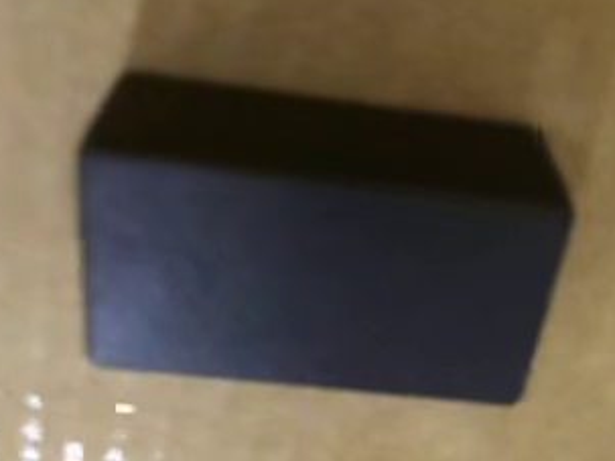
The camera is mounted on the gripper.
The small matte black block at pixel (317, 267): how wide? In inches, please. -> 0.9
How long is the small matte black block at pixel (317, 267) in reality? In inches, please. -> 1.3
